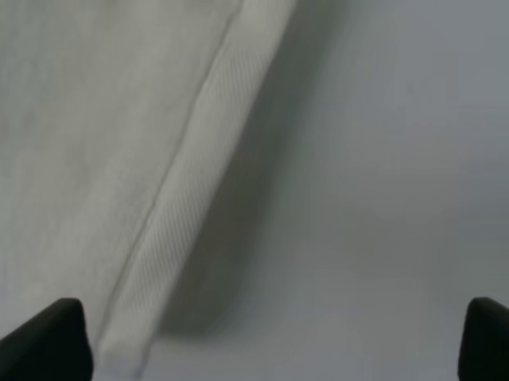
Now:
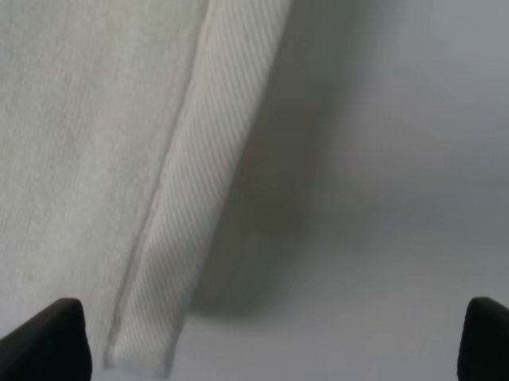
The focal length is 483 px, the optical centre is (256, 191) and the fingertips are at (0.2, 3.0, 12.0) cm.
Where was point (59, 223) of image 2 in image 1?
[66, 235]
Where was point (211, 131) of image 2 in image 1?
[198, 168]
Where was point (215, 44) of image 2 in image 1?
[205, 111]
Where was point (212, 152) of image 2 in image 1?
[198, 183]
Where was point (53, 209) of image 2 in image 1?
[63, 224]
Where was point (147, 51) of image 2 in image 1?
[155, 112]
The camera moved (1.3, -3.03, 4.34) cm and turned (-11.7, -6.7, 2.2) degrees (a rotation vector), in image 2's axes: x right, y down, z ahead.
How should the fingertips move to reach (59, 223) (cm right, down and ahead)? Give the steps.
Same point in image 1: (66, 235)
Lens distortion: small
With the camera's turn undone = (66, 235) rotated by (11.7, 6.7, -2.2) degrees = (129, 142)
Disparity in y = 142 − 223 = -81 px
Pixels from centre = 142 − 191 = -49 px
Depth = (focal length × move down − pixels from centre × move ahead) ÷ disparity = (483 × (-3.03) − (-49) × 4.34) ÷ (-81) = (-1463.49 − (-212.66)) ÷ (-81) = -1250.83 ÷ (-81) = 15.4 cm
Right of the camera = (x − centre x) × depth ÷ focal length = (59 − 256) × 15.4 ÷ 483 = -6.3 cm
Down from the camera = (y − centre y) × depth ÷ focal length = (223 − 191) × 15.4 ÷ 483 = 1.0 cm
From the fingertips = (right, down, depth) − fingertips = (-6.3, 1.0, 15.4) − (0.2, 3.0, 12.0) = (-6.5, -2.0, 3.4) cm
Between the fingers? no
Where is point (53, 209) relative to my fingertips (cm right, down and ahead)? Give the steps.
Same point in image 1: (63, 224)
Lens distortion: small
With the camera's turn undone = (63, 224) rotated by (11.7, 6.7, -2.2) degrees = (125, 132)
Disparity in y = 132 − 209 = -77 px
Pixels from centre = 132 − 191 = -59 px
Depth = (focal length × move down − pixels from centre × move ahead) ÷ disparity = (483 × (-3.03) − (-59) × 4.34) ÷ (-77) = (-1463.49 − (-256.06)) ÷ (-77) = -1207.43 ÷ (-77) = 15.7 cm
Right of the camera = (x − centre x) × depth ÷ focal length = (53 − 256) × 15.7 ÷ 483 = -6.6 cm
Down from the camera = (y − centre y) × depth ÷ focal length = (209 − 191) × 15.7 ÷ 483 = 0.6 cm
From the fingertips = (right, down, depth) − fingertips = (-6.6, 0.6, 15.7) − (0.2, 3.0, 12.0) = (-6.8, -2.4, 3.7) cm
Between the fingers? no
